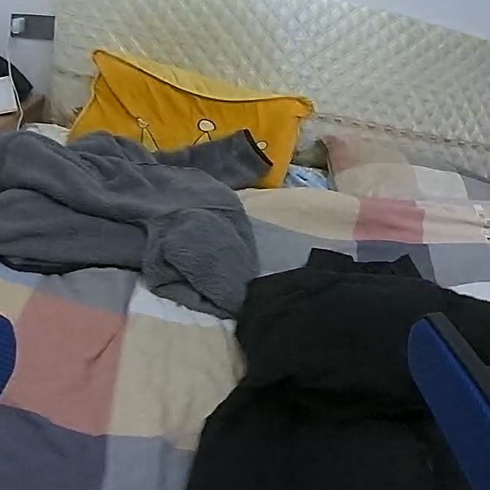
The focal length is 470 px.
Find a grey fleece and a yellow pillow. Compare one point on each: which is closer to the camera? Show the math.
Grey fleece: pixel (100, 219), depth ≈ 84.0 cm
Yellow pillow: pixel (186, 120), depth ≈ 129.3 cm
Comparison: 84.0 < 129.3
Closer: grey fleece
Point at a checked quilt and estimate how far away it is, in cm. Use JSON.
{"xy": [78, 364], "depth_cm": 59.5}
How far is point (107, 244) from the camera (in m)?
0.803
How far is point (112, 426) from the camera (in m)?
0.508
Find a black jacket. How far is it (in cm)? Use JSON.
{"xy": [338, 440], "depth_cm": 47.9}
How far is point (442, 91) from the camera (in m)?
1.368
